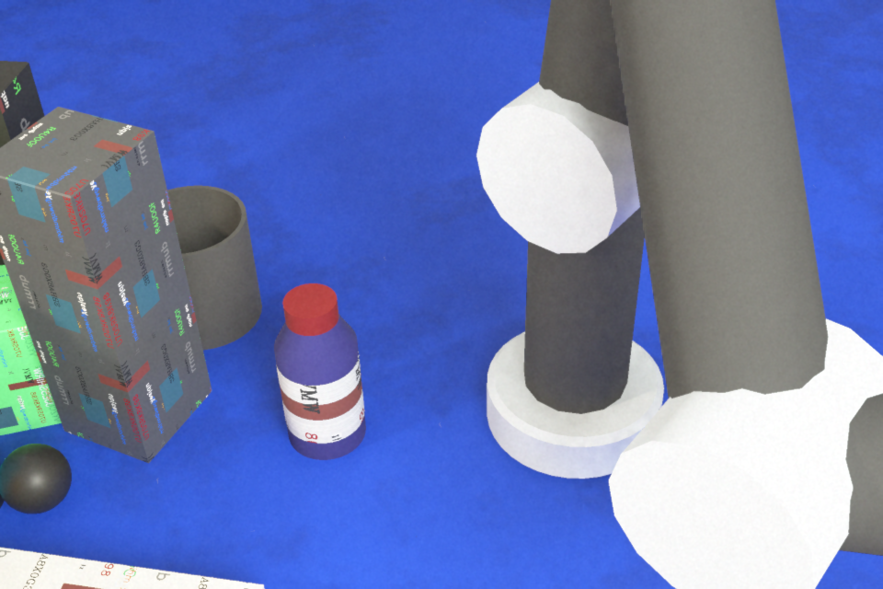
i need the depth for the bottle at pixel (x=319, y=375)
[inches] approx. 24.3 inches
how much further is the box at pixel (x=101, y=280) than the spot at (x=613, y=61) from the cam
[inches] approx. 3.4 inches
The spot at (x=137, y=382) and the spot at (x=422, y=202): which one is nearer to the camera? the spot at (x=137, y=382)
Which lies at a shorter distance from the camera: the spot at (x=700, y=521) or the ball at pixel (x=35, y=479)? the spot at (x=700, y=521)
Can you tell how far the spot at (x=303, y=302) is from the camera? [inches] approx. 24.1 inches
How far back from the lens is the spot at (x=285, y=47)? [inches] approx. 42.0 inches
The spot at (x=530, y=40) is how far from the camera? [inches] approx. 41.9 inches
